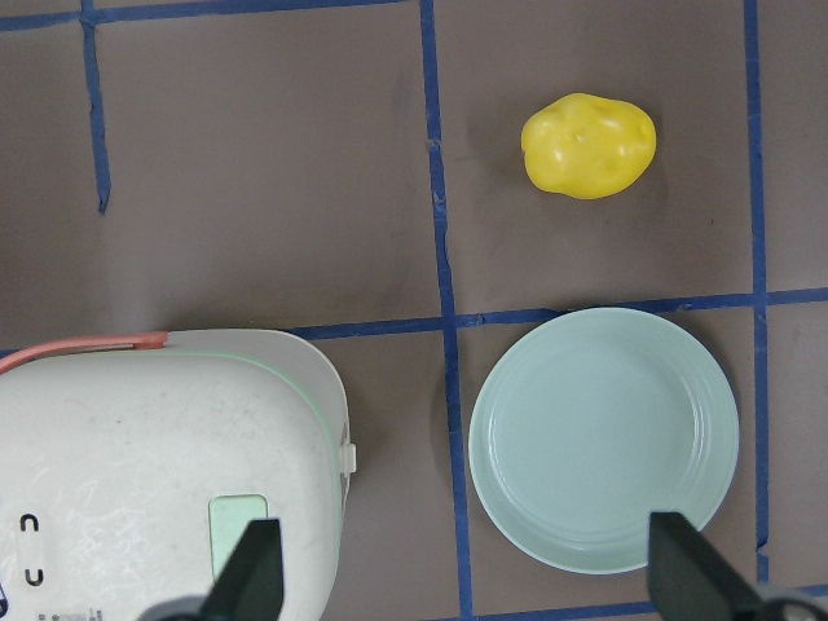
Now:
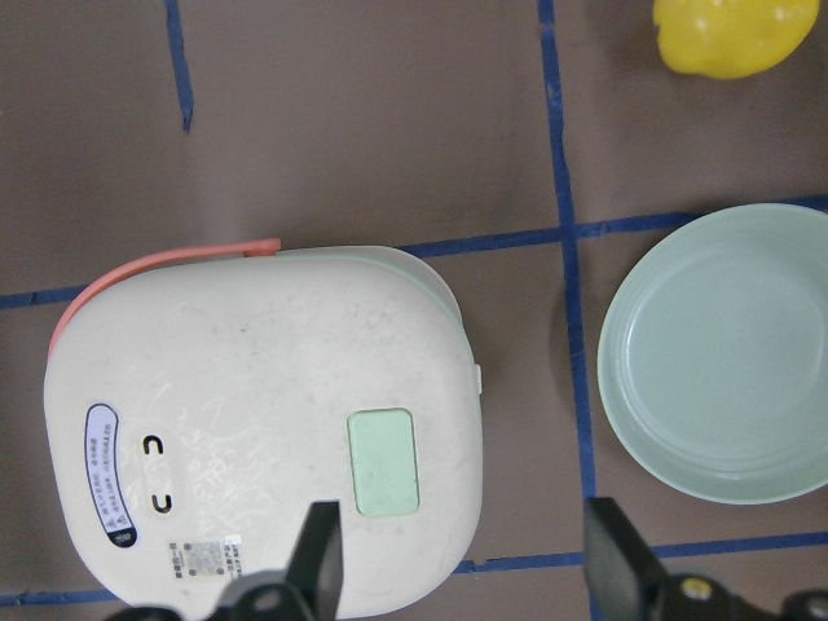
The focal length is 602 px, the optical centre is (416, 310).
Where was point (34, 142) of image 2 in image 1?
out of view
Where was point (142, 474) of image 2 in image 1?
[18, 549]
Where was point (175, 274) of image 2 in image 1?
[61, 367]
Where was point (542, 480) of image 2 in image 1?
[422, 548]
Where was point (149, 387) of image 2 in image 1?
[28, 470]
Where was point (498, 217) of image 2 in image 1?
[387, 306]
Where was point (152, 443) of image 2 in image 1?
[28, 521]
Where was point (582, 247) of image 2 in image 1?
[461, 335]
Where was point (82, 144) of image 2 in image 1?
out of view
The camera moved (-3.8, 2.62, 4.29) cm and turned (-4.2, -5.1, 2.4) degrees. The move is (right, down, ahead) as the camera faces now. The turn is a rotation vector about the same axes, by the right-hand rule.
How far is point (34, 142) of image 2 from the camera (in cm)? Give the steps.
Same point in image 1: out of view, so can't triangulate
Depth by eye ≈ 41.7 cm
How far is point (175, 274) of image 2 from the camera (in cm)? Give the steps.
Same point in image 1: (61, 367)
Lens distortion: small
With the camera's turn undone = (61, 367) rotated by (4.2, 5.1, -2.4) degrees = (133, 334)
Parallax in y = 334 − 274 = 60 px
Pixels from centre = 334 − 310 = 24 px
Depth = (focal length × move down − pixels from centre × move ahead) / parallax = (602 × 2.62 − 24 × 4.29) / 60 = (1577.24 − 102.96) / 60 = 1474.28 / 60 = 24.6 cm
